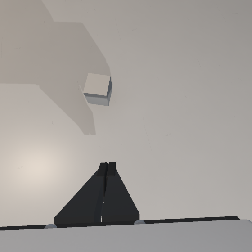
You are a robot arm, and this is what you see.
Input: which one closer to camera, point [38, 123] or point [149, 205]?
Output: point [149, 205]
Input: which one closer to camera, point [164, 94] or point [123, 172]?
Output: point [123, 172]
Input: which one closer to camera, point [215, 145] or point [5, 56]?
Output: point [215, 145]
Input: If I'm looking through this camera, how far away is the block at [98, 89]?
Output: 0.175 m
Input: What distance separates point [18, 168] from the camera?
Output: 0.173 m
